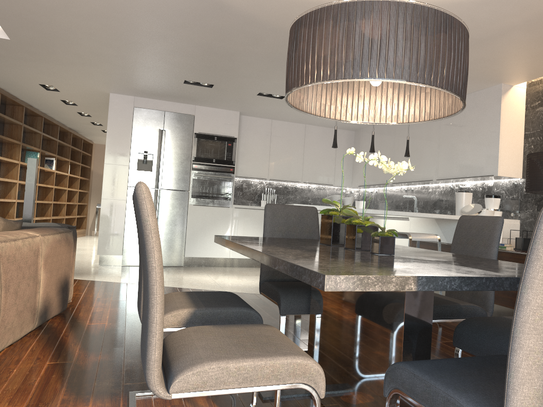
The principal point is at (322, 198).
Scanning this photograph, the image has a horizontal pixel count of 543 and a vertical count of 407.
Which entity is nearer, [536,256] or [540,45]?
[536,256]

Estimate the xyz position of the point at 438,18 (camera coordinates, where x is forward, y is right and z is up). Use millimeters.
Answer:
(1767, 440, 683)

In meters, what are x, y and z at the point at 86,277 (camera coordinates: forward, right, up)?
(5.52, -2.80, -0.94)

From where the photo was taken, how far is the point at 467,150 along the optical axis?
5.62 meters

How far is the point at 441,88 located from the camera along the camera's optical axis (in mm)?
1774

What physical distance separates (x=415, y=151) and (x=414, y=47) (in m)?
5.03

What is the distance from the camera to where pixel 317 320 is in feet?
7.67

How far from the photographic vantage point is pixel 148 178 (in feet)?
22.8

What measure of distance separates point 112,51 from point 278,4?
232 cm

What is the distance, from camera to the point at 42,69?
18.9 feet

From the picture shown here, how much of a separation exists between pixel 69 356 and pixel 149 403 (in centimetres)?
88

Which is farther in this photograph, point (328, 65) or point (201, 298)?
point (201, 298)

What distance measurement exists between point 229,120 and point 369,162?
5.67 m

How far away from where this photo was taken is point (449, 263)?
66.9 inches

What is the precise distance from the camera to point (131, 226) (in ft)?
22.5

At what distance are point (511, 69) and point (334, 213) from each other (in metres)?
3.36

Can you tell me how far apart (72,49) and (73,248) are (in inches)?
89.7

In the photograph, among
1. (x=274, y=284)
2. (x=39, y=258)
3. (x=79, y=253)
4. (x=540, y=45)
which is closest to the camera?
(x=274, y=284)

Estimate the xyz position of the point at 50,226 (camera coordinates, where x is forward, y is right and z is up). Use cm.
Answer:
(382, -224, -22)

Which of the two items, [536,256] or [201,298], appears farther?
[201,298]

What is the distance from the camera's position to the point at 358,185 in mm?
8253

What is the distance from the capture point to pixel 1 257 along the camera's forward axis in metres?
2.53

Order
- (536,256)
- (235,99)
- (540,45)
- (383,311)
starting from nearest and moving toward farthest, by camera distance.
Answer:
1. (536,256)
2. (383,311)
3. (540,45)
4. (235,99)
